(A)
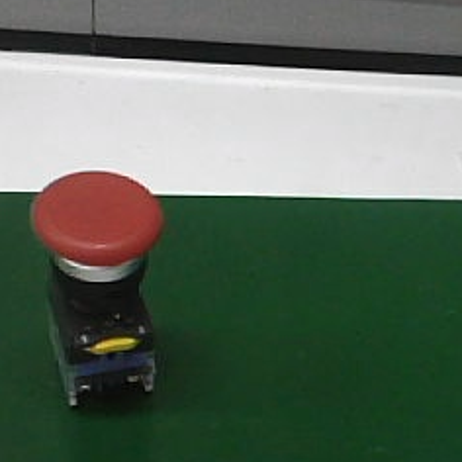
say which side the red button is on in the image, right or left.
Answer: left
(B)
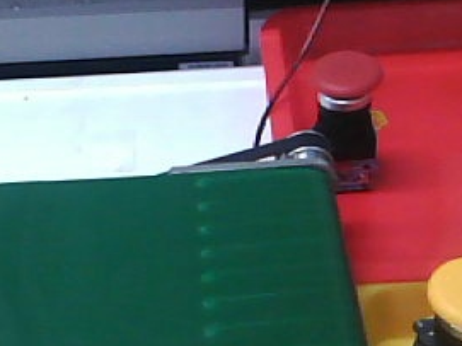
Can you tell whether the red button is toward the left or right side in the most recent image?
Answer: right
